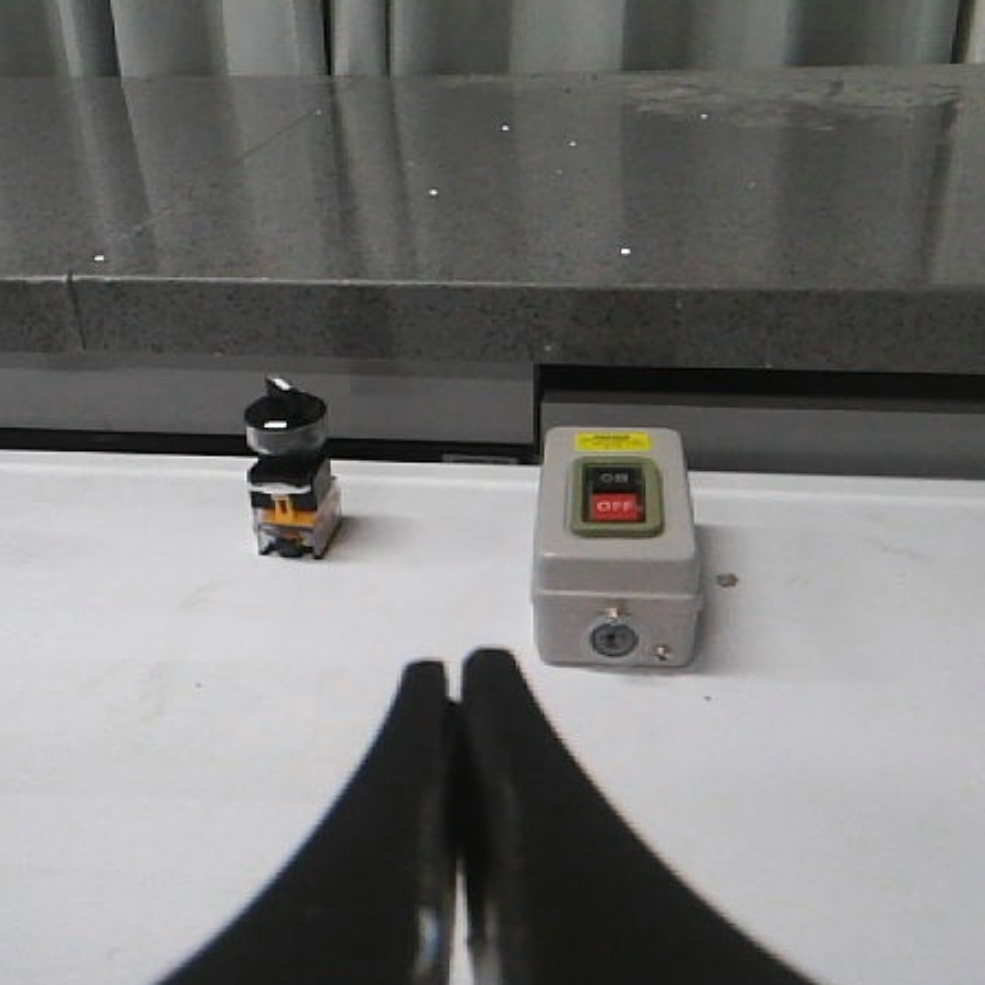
I'm about to grab the grey switch box at [615, 598]. How wide is it? Give it in inches. Use a full sentence.
Answer:
Measured across, the grey switch box at [615, 598] comes to 2 inches.
